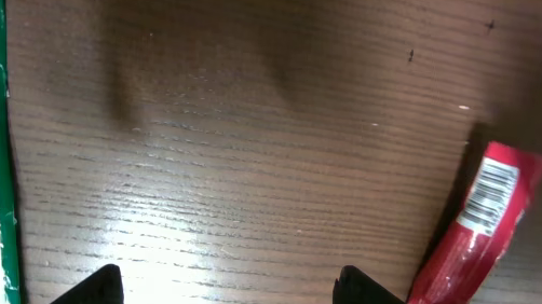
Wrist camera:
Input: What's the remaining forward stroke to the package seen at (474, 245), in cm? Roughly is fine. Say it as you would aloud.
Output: Six centimetres
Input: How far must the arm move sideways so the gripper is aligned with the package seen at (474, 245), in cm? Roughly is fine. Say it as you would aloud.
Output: Twelve centimetres to the right
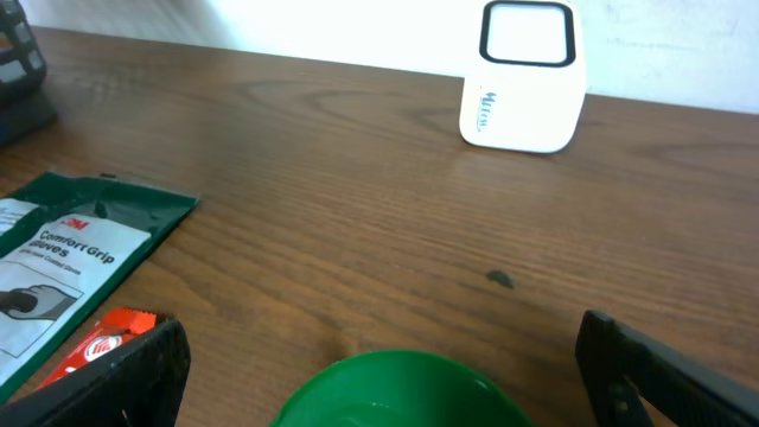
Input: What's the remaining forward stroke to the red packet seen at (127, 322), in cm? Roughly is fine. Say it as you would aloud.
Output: Eight centimetres
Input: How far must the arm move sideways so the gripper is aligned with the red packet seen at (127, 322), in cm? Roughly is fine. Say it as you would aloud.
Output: Twelve centimetres to the left
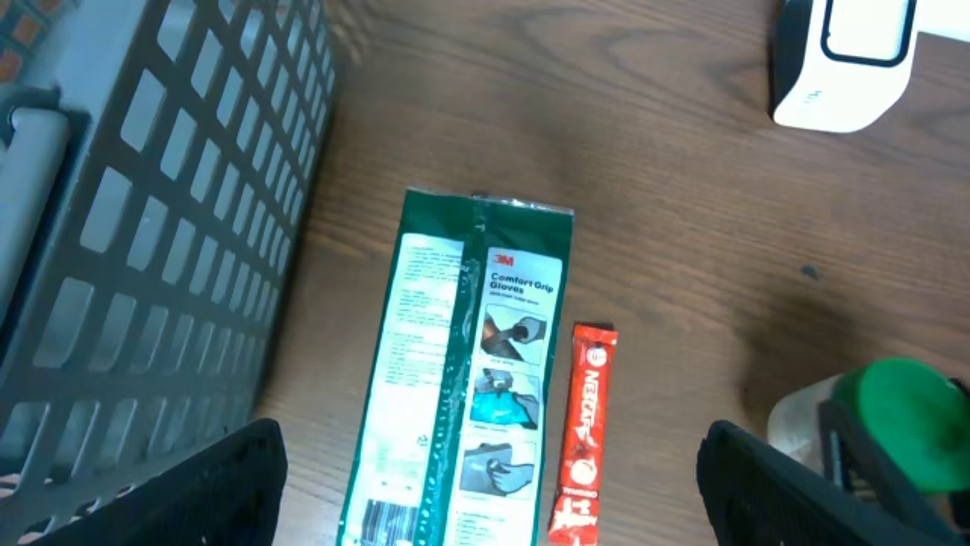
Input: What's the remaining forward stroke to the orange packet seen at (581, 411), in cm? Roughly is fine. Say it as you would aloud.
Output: Twenty-one centimetres
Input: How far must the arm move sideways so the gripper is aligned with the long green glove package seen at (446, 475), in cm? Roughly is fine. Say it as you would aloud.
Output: Three centimetres to the left
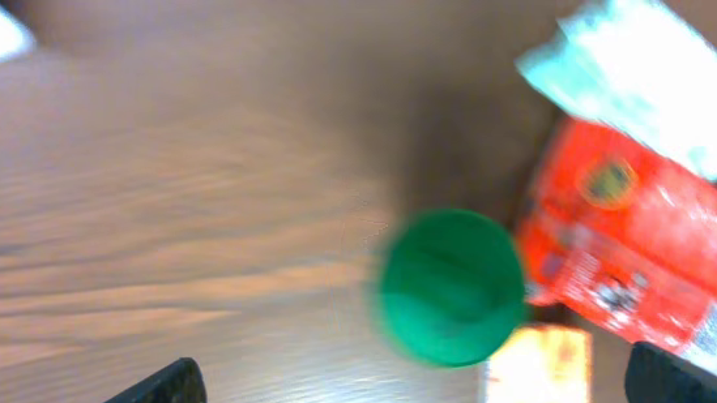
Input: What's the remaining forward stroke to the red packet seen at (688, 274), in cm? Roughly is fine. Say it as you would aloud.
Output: Twelve centimetres
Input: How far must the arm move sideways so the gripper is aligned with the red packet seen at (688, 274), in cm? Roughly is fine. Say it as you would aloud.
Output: Fifteen centimetres to the right
